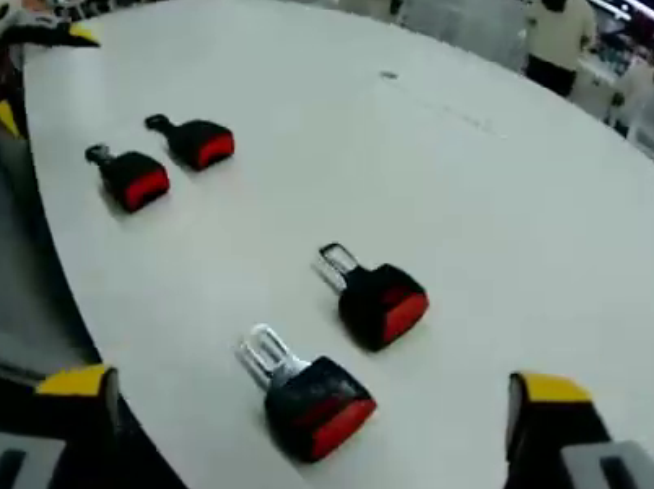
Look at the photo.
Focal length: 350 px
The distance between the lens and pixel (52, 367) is 16.4 cm.
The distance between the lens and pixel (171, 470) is 15.5 cm.
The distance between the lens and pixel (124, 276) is 23.8 cm.
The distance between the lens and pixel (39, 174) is 28.9 cm.
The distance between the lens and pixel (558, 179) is 56.4 cm.
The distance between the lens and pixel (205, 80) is 53.2 cm.
